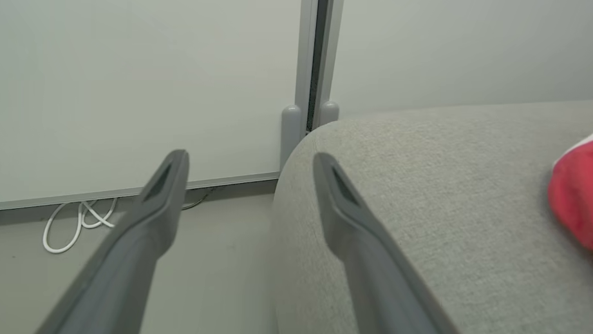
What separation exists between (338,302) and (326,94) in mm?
469

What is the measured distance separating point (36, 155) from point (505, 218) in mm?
688

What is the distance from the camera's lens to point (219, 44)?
50.5 centimetres

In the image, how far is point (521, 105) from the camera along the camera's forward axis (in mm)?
399

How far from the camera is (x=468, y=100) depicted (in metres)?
0.728

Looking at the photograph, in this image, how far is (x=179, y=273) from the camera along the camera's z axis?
1.864ft

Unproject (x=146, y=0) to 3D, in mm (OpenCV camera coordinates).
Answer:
(-227, -252, 434)

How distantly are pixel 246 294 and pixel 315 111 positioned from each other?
36.9 cm

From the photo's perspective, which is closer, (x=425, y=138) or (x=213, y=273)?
(x=425, y=138)

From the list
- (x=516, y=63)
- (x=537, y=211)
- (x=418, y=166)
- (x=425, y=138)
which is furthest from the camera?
(x=516, y=63)

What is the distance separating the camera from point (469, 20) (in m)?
0.610

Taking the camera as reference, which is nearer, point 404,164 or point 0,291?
point 404,164

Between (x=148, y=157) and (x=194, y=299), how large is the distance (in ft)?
0.910

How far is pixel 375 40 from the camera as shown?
1.917ft

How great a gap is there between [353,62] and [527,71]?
0.413m

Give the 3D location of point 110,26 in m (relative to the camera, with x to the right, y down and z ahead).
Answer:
(-0.288, -0.218, 0.438)

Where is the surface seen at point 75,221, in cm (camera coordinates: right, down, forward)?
(-48.2, 12.2, 63.5)

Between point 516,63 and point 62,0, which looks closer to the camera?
point 62,0

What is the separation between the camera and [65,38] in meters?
0.428

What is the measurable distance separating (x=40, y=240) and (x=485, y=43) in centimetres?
98.7

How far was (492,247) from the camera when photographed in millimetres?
205

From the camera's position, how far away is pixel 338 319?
0.705ft

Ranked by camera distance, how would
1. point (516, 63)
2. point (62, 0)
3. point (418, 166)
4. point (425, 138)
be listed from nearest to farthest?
1. point (418, 166)
2. point (425, 138)
3. point (62, 0)
4. point (516, 63)
